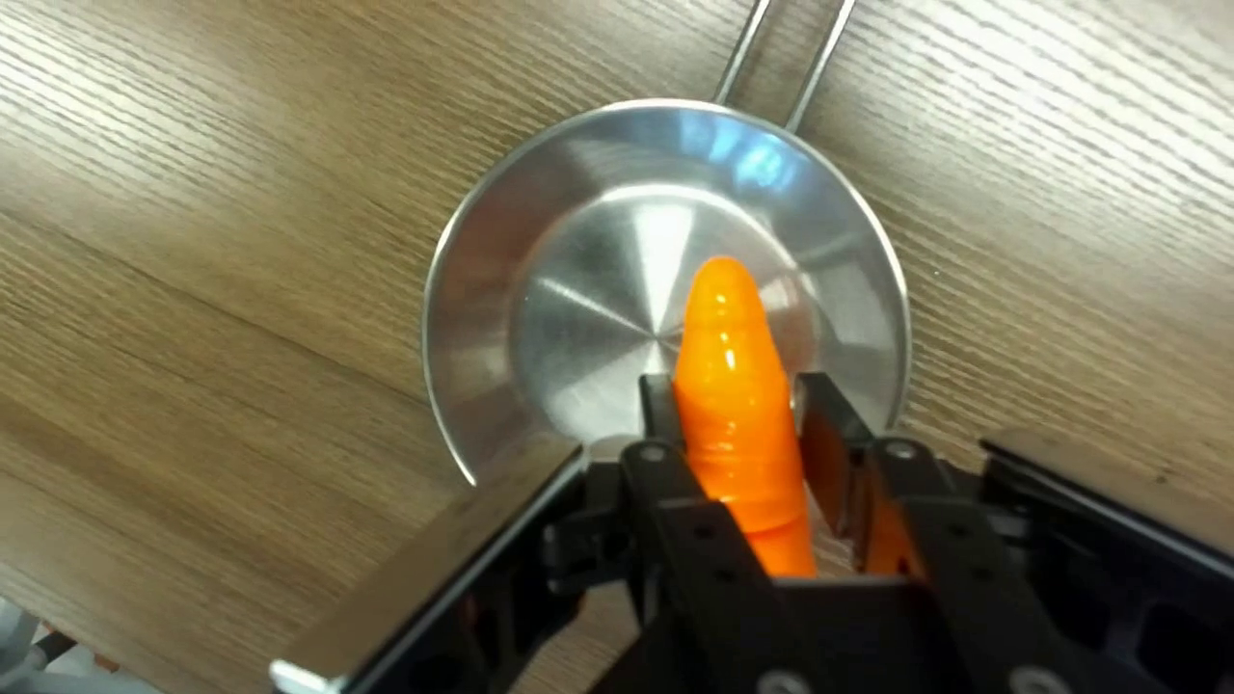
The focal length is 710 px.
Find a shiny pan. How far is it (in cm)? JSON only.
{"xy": [588, 327], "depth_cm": 22.6}
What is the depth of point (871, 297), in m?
0.195
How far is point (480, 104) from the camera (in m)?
0.222
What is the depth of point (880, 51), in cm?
20.7
